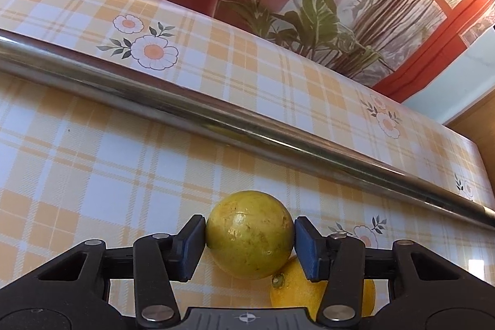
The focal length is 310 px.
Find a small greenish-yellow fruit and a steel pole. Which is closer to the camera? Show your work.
Small greenish-yellow fruit: pixel (249, 233), depth ≈ 12.8 cm
Steel pole: pixel (171, 101), depth ≈ 18.4 cm
Comparison: 12.8 < 18.4
Closer: small greenish-yellow fruit
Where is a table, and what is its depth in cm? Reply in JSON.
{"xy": [47, 167], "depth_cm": 14.9}
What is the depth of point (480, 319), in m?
0.046
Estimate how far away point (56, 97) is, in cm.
17.0
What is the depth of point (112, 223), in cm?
15.4
